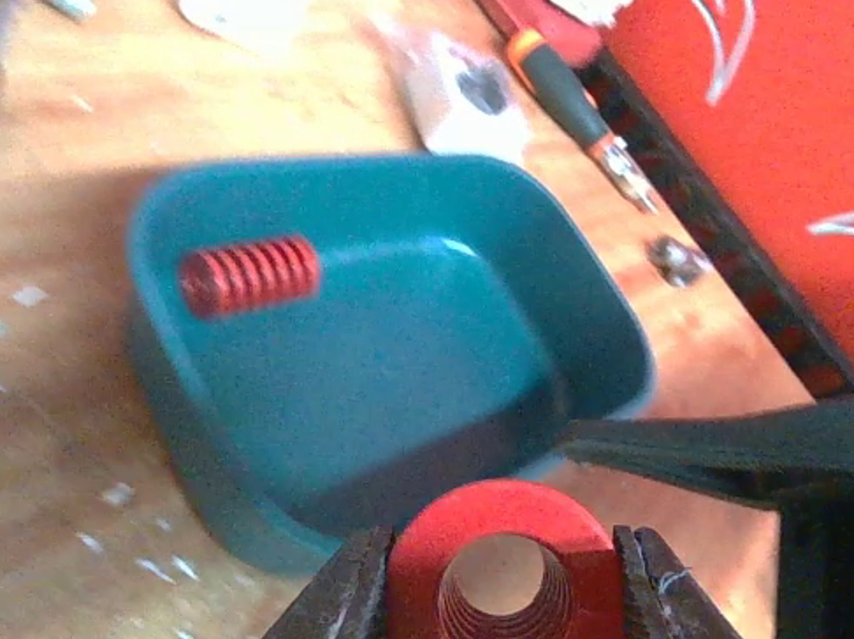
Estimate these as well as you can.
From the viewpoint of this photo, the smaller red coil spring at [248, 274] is 28.6 centimetres away.
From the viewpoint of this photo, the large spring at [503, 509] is 8.4 centimetres away.
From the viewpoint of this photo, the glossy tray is 37.4 centimetres away.
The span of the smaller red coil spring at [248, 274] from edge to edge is 2.9 centimetres.
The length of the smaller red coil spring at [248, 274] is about 5.9 centimetres.
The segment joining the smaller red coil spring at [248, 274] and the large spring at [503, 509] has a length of 23.2 centimetres.
